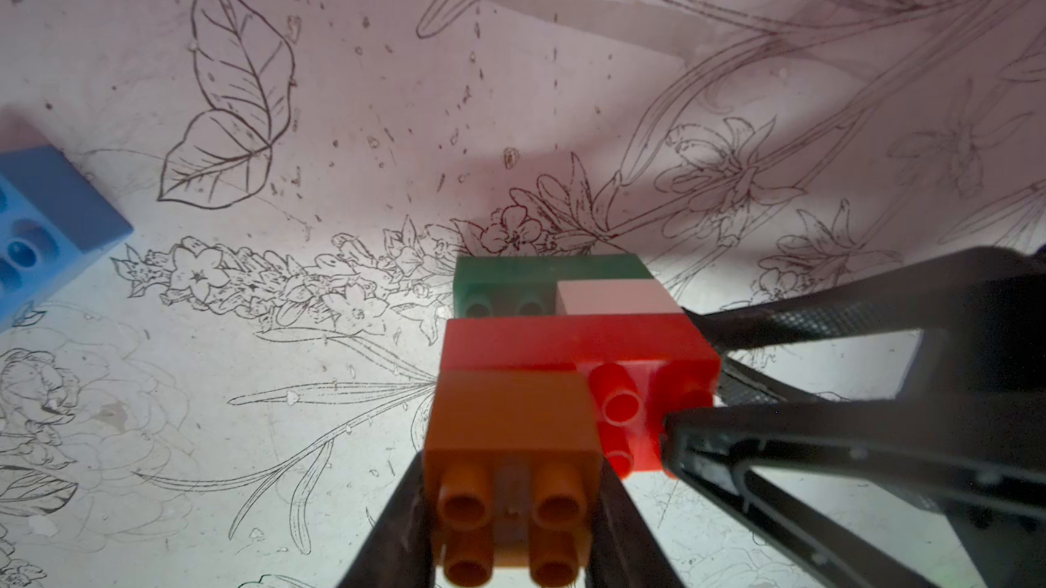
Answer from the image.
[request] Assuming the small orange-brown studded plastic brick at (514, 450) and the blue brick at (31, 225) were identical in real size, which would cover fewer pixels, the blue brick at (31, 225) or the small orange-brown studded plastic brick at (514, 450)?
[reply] the blue brick
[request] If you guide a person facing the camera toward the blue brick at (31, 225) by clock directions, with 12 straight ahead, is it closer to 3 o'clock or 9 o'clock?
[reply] 3 o'clock
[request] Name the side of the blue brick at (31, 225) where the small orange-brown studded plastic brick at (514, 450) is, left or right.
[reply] right
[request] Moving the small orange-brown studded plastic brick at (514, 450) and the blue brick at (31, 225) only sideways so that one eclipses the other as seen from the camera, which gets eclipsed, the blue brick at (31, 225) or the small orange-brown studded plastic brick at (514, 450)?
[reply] the blue brick
